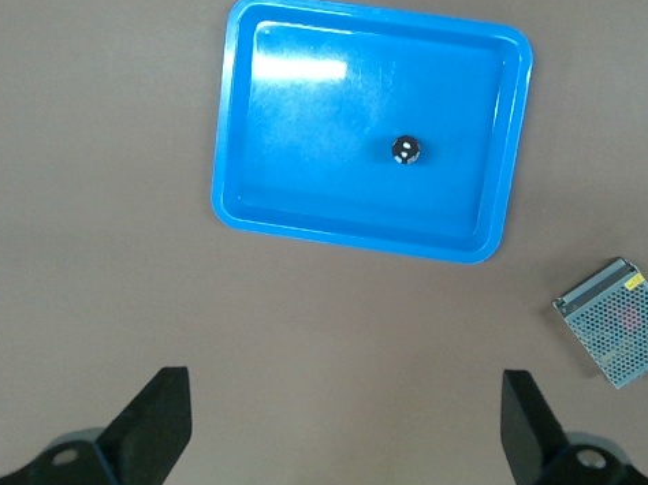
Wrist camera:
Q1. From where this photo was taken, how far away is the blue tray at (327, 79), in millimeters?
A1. Around 603 millimeters.

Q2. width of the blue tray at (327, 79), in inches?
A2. Roughly 13.1 inches.

